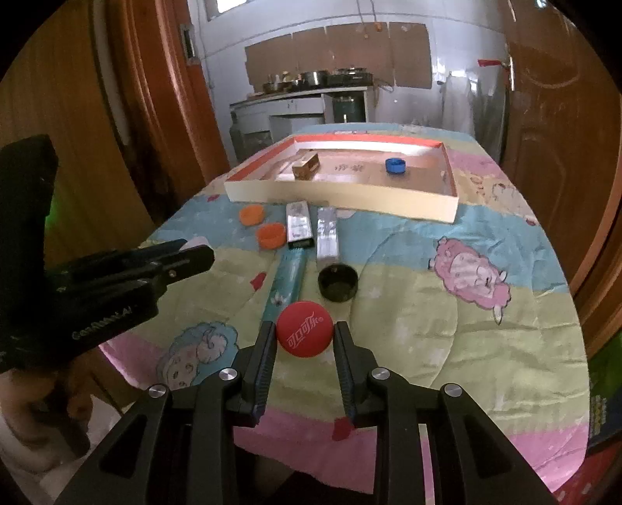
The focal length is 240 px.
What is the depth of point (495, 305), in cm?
14.3
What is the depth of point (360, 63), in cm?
150.8
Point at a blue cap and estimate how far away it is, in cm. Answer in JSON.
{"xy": [396, 165], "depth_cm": 29.8}
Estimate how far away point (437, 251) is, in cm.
19.4
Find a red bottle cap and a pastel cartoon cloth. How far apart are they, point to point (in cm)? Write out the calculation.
Red bottle cap: at (305, 325), depth ≈ 11.4 cm
Pastel cartoon cloth: at (467, 302), depth ≈ 15.1 cm
Gap across the image ≈ 12.2 cm
Depth gap = 15.1 - 11.4 = 3.7 cm
Straight-line distance = sqrt(gap across the image^2 + depth gap^2) = sqrt(12.2^2 + 3.7^2) = 12.7 cm
